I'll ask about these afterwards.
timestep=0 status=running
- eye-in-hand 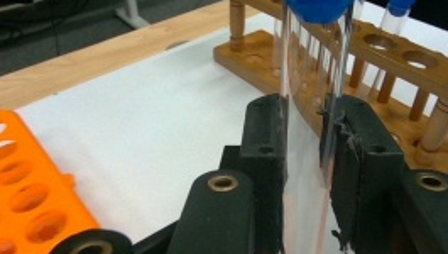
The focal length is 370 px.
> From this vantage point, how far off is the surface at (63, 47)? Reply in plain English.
The distance between the camera and the surface at (63, 47) comes out to 168.2 cm.
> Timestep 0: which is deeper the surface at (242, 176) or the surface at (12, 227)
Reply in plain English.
Of the pair the surface at (242, 176) and the surface at (12, 227), the one farther out is the surface at (12, 227).
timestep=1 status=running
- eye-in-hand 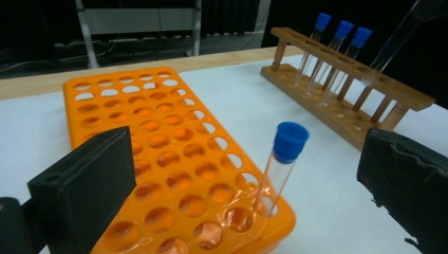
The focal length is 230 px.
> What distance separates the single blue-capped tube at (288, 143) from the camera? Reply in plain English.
The distance from the camera to the single blue-capped tube at (288, 143) is 11.4 cm.
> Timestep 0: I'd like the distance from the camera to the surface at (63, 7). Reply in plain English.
Seen from the camera, the surface at (63, 7) lies at a depth of 197.9 cm.
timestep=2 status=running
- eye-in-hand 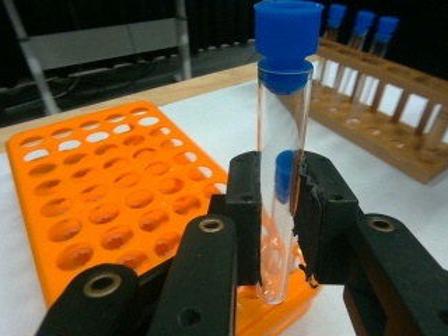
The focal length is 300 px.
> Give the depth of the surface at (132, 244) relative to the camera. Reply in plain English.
In camera coordinates, the surface at (132, 244) has a depth of 17.5 cm.
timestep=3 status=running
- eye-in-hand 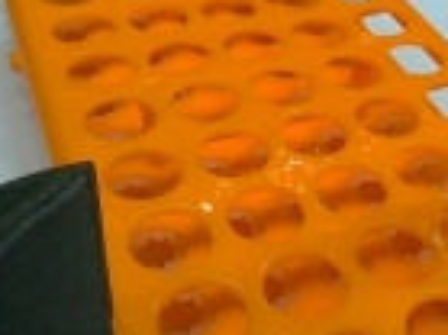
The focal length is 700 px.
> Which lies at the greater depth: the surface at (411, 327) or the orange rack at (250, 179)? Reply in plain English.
Of the surface at (411, 327) and the orange rack at (250, 179), the more distant from the viewpoint is the orange rack at (250, 179).
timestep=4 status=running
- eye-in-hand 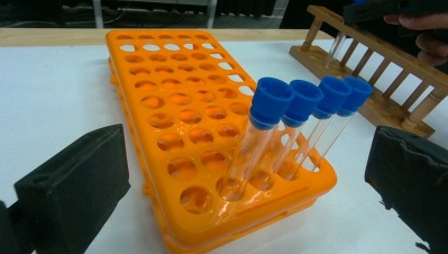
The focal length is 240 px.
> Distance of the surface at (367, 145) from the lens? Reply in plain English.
The distance between the camera and the surface at (367, 145) comes out to 29.2 cm.
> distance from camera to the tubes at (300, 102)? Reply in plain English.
Measured from the camera, the tubes at (300, 102) are 11.0 cm away.
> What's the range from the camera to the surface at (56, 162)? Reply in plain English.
The estimated depth of the surface at (56, 162) from the camera is 6.2 cm.
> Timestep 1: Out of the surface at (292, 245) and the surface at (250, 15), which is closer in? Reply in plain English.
Checking the surface at (292, 245) against the surface at (250, 15), the one with less depth is the surface at (292, 245).
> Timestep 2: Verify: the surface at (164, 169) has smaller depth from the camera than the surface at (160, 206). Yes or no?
no
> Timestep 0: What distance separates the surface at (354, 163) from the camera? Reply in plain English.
The camera depth at the surface at (354, 163) is 7.6 cm.
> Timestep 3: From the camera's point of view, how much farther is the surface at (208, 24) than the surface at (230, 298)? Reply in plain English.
The offset in depth of the surface at (208, 24) relative to the surface at (230, 298) is 7.6 cm.
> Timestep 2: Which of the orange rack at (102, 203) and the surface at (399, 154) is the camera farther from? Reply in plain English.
As for the orange rack at (102, 203) and the surface at (399, 154), the farther away is the surface at (399, 154).
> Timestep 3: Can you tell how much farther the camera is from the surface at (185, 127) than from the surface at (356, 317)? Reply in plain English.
Compared with the surface at (356, 317), the surface at (185, 127) is farther from the lens by 4.5 cm.
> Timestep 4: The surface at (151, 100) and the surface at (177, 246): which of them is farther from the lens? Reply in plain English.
Between the surface at (151, 100) and the surface at (177, 246), the greater distance from the camera belongs to the surface at (151, 100).
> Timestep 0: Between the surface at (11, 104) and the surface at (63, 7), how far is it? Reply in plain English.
The actual distance between the surface at (63, 7) and the surface at (11, 104) is close to 182.4 cm.
